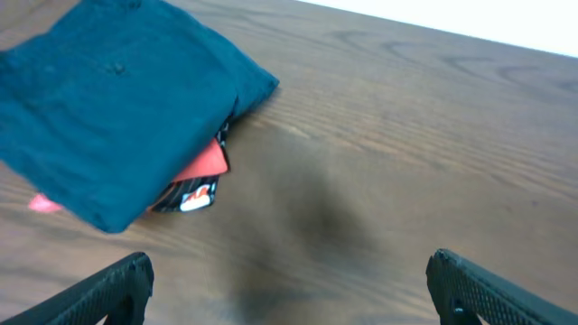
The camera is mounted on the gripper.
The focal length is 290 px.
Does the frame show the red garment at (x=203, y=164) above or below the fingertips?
above
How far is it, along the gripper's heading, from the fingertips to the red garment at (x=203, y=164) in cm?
21.0cm
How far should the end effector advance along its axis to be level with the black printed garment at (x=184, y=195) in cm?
19.7cm
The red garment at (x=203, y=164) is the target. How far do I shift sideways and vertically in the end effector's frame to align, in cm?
left by 9.3cm; down by 6.7cm
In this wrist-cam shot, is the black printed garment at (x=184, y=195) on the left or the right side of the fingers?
left
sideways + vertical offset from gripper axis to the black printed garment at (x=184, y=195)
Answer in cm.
left by 11.4cm; down by 9.8cm
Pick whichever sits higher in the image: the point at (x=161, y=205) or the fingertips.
the point at (x=161, y=205)
